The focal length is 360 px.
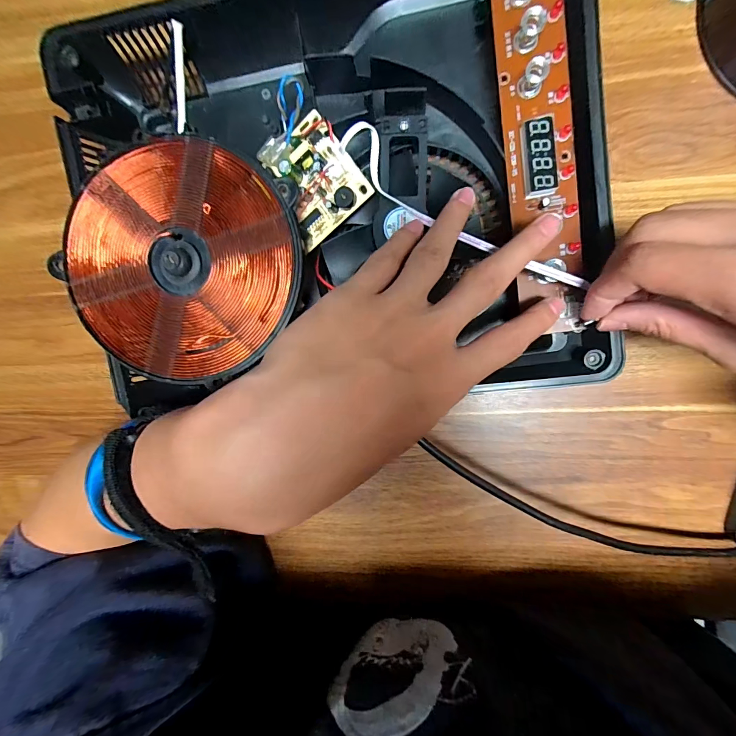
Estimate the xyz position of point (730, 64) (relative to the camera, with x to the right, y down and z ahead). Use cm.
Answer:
(25.9, -21.6, 25.6)

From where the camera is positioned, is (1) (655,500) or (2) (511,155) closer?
(2) (511,155)

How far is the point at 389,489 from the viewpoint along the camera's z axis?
0.305m

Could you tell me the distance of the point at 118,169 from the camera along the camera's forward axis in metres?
0.233

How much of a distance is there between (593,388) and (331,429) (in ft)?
0.776

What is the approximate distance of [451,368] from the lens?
166mm

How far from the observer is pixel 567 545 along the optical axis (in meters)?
0.293

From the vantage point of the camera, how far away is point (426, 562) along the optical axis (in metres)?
0.308

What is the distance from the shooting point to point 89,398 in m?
0.318

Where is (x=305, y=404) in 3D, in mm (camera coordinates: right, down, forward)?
(-22, 13, 129)

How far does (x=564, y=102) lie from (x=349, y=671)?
0.364 m

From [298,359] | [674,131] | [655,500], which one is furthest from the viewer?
[655,500]

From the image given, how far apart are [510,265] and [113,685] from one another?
11.36 inches

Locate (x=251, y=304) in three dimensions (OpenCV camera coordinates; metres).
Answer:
(-0.077, -0.042, 0.238)

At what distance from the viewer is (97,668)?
0.181 meters

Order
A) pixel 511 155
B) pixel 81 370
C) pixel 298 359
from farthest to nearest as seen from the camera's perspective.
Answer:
pixel 81 370 > pixel 511 155 > pixel 298 359

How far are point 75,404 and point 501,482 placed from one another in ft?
1.227

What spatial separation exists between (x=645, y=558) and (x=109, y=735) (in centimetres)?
36.2

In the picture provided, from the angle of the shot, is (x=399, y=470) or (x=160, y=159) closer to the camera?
(x=160, y=159)

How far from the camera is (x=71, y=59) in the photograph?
239mm

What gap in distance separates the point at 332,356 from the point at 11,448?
1.265ft

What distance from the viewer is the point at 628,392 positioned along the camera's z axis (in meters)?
0.274

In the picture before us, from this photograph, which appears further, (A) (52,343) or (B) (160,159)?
(A) (52,343)
